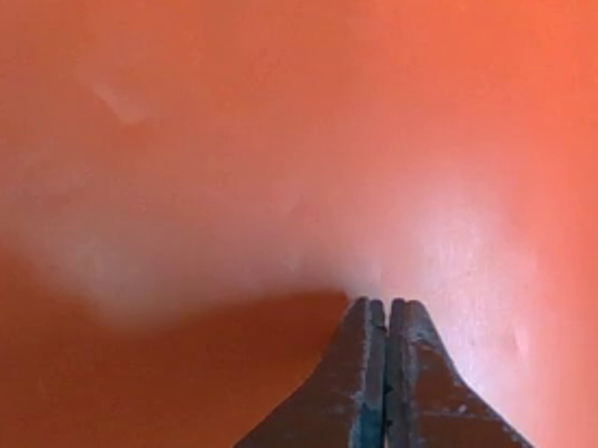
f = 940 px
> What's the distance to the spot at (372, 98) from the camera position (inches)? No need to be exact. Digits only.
7
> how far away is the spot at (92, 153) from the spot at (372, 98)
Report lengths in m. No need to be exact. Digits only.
0.05
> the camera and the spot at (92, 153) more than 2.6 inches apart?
yes
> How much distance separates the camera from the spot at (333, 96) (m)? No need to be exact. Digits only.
0.17
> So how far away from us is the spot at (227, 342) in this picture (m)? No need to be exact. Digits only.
0.16
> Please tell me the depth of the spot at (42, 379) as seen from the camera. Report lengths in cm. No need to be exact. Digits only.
15
